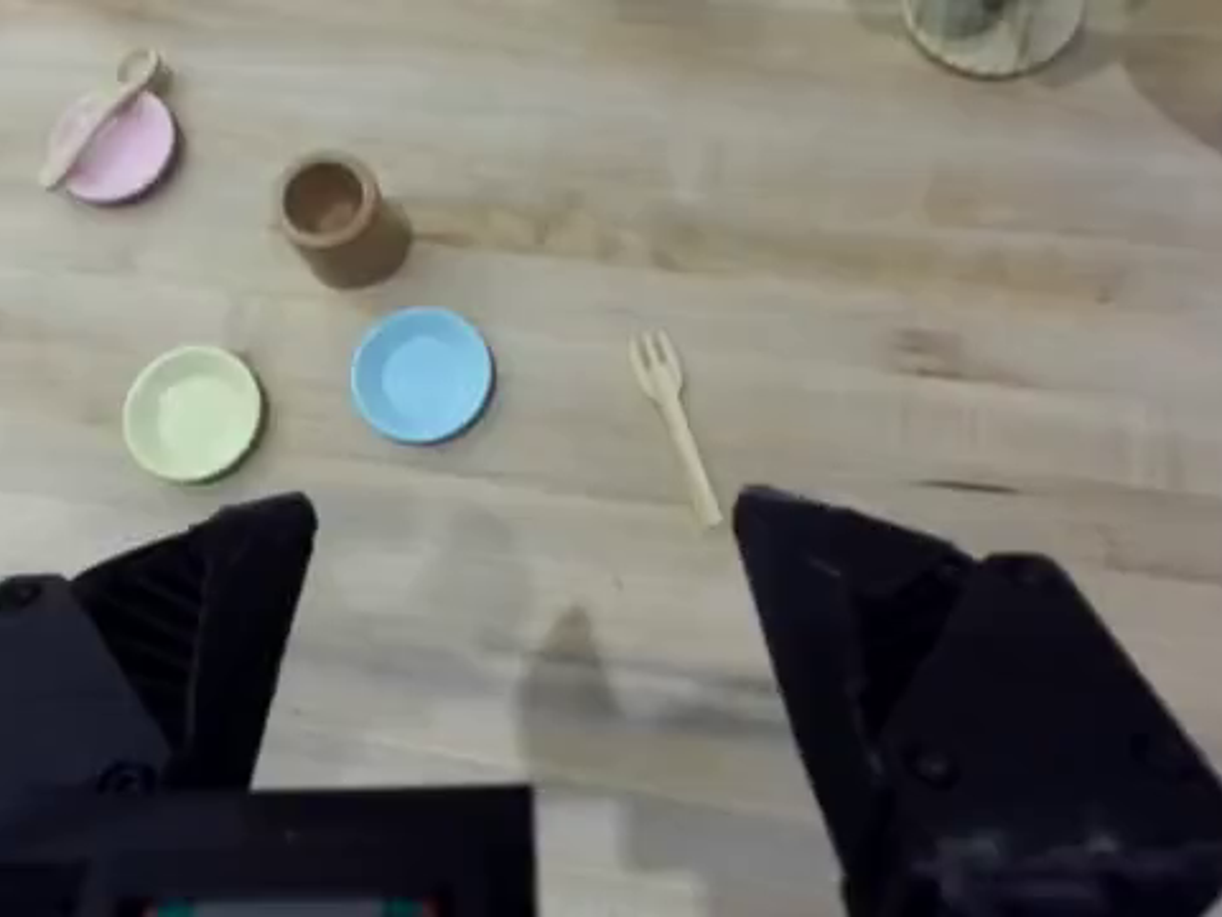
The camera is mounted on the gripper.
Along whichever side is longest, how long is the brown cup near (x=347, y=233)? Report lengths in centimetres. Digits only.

8

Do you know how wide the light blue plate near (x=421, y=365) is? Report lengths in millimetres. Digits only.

79

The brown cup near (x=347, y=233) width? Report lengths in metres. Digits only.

0.05

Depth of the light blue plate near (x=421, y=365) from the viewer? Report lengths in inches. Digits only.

21

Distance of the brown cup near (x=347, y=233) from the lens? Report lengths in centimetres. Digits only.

49

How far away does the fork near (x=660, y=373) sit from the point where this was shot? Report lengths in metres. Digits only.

0.51

